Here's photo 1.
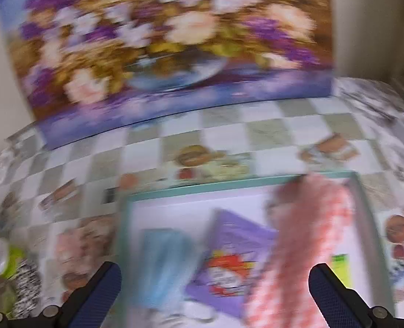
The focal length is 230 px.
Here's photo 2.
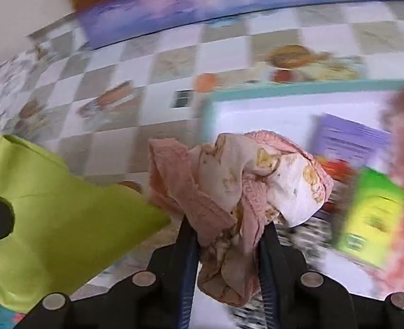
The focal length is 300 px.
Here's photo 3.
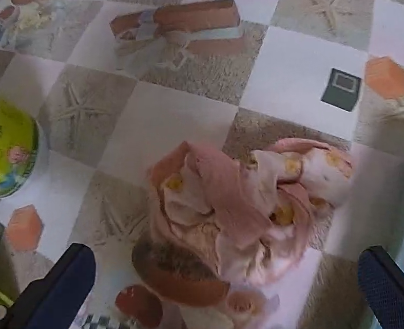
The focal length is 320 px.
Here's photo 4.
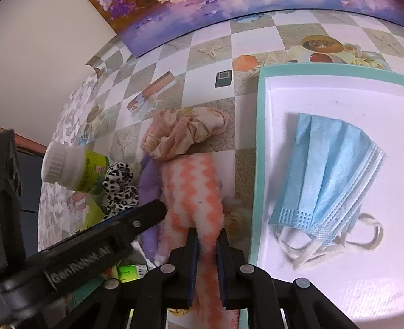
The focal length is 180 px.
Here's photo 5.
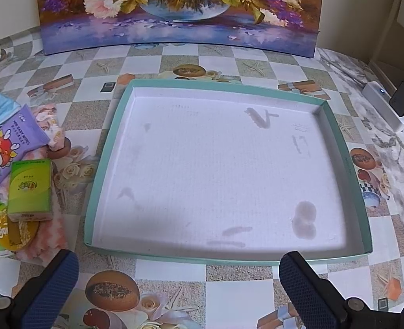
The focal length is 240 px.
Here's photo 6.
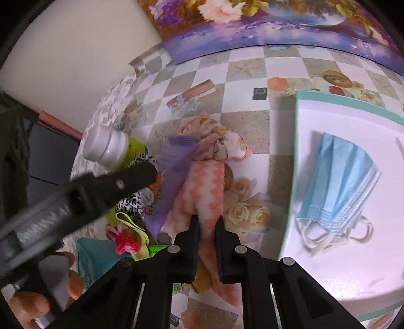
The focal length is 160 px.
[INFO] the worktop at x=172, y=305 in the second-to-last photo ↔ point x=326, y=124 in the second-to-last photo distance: 12.1 in
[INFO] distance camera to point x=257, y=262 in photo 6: 2.5 in
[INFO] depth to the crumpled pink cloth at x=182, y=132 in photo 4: 6.0 in
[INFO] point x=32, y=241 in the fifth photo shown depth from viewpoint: 7.4 in
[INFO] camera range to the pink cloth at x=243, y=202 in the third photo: 4.8 in
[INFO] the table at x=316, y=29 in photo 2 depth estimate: 12.7 in
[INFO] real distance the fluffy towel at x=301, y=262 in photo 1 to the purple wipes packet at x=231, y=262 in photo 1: 2.7 in
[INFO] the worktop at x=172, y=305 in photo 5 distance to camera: 7.4 in
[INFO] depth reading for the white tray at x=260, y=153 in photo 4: 4.8 in
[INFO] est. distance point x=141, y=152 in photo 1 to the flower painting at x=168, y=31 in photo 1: 7.7 in
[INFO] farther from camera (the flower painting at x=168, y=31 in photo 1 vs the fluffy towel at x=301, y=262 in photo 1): the flower painting
